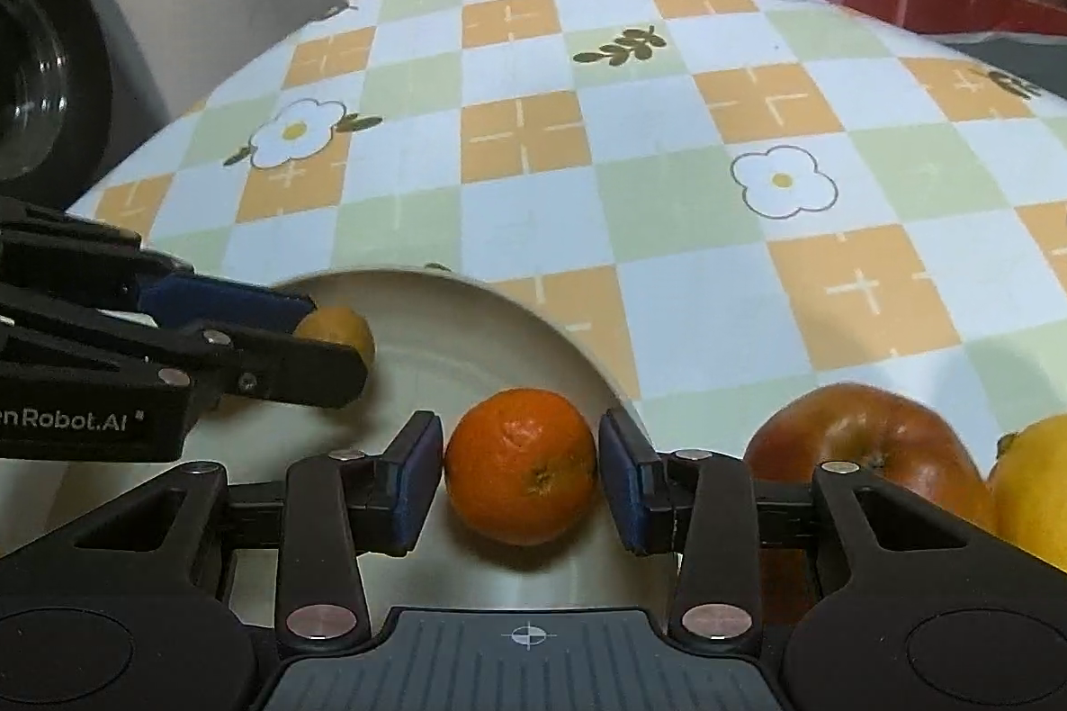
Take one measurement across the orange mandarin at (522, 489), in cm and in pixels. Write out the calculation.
Physical span ≈ 3.7 cm
Edges: (515, 388), (526, 546)
Apparent span = √((526 - 515)² + (546 - 388)²) = 158 px
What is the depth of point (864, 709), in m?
0.040
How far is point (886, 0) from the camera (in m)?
0.710
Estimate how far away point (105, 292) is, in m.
0.178
